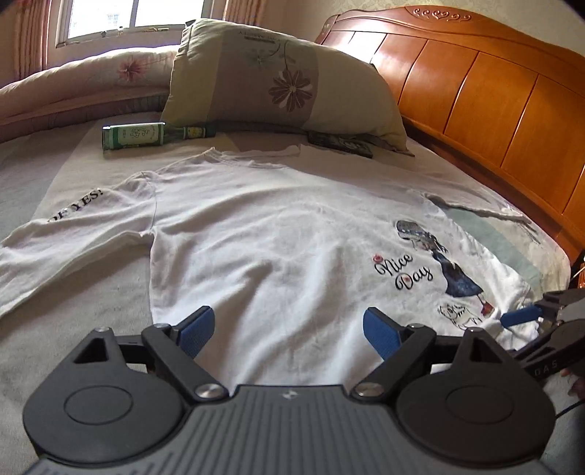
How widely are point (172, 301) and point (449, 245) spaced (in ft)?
1.22

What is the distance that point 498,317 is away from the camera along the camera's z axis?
25.6 cm

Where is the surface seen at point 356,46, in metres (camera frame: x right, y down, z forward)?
(0.360, -1.083, 1.152)

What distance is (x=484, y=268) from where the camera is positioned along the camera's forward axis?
1.090 feet

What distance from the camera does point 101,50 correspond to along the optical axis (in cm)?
139.5

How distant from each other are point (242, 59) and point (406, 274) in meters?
0.56

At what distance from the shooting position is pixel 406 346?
83 millimetres

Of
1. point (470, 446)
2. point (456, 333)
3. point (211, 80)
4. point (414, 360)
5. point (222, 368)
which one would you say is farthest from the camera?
point (211, 80)

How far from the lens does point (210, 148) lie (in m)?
0.47

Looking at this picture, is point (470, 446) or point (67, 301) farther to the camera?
point (67, 301)

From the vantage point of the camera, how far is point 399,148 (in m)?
0.71

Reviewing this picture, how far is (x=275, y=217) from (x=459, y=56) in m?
1.03

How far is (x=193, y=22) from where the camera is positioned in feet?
1.77

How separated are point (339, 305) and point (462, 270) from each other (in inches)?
8.30

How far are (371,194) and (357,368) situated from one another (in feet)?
1.01

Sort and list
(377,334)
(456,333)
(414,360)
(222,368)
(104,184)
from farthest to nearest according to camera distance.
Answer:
(104,184)
(456,333)
(222,368)
(377,334)
(414,360)

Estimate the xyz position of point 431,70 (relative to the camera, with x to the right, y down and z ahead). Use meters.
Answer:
(0.565, -0.704, 0.811)

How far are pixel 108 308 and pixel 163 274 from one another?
0.06 m

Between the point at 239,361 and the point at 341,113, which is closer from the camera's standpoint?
the point at 239,361

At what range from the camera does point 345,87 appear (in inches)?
23.92

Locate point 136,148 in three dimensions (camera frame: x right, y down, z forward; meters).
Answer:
(-0.299, -0.193, 0.448)

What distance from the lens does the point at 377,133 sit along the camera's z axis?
688mm

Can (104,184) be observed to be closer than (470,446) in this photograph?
No
